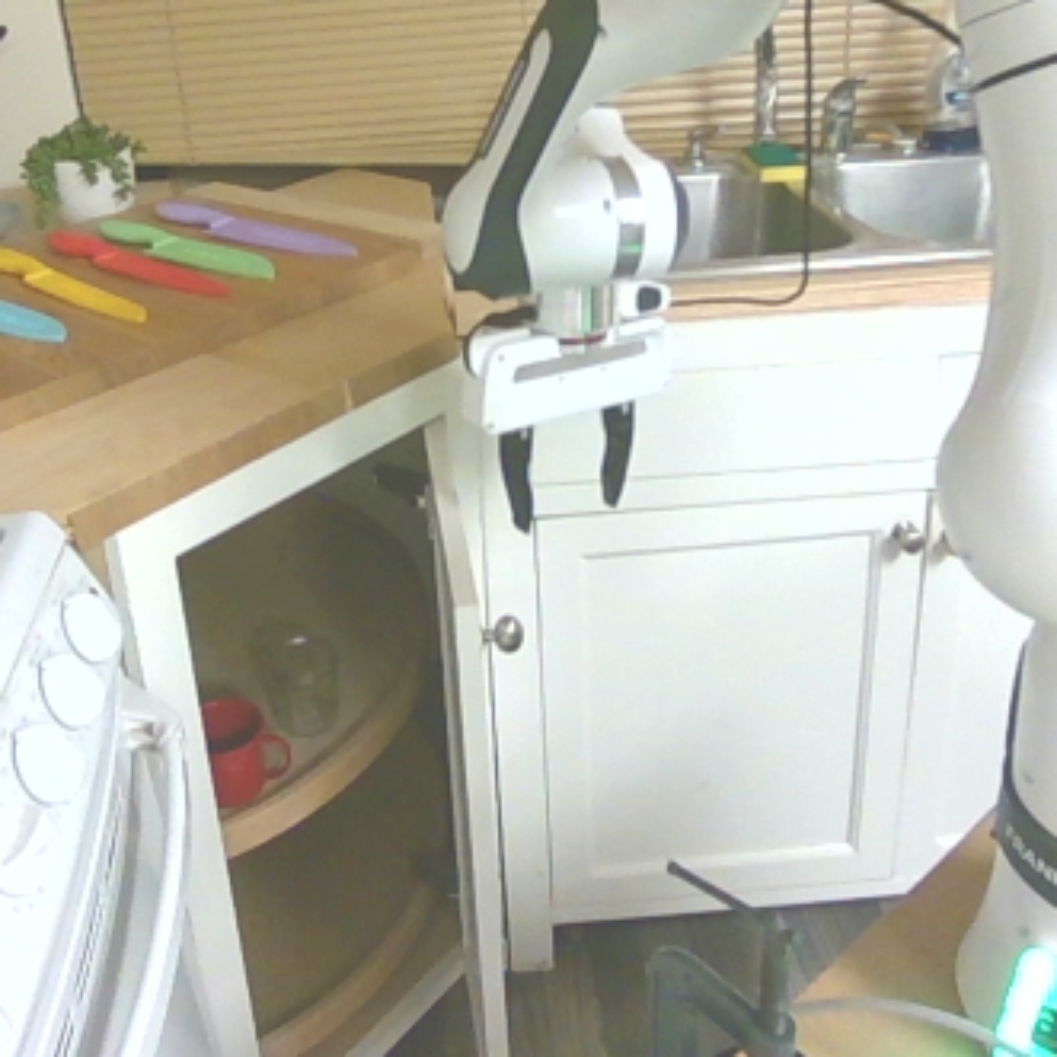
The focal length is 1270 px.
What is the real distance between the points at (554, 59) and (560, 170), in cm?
13.6
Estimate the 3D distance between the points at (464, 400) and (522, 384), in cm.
4.8
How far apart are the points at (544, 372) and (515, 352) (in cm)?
3.6
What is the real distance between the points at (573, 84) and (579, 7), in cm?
4.6
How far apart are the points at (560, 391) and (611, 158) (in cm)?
21.4
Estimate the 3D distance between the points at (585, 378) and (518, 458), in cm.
8.7
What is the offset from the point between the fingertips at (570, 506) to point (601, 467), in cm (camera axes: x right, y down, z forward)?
3.0, -3.2, 1.7
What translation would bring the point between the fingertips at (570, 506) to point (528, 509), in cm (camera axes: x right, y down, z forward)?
-3.9, -0.2, -3.5
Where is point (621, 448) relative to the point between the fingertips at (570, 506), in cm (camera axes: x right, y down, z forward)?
4.4, -5.0, 0.1
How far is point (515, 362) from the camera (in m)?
1.013
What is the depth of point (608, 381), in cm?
106.4
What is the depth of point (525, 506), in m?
1.066
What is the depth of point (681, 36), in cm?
74.0
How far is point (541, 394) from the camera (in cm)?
103.0
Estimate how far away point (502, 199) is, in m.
0.847
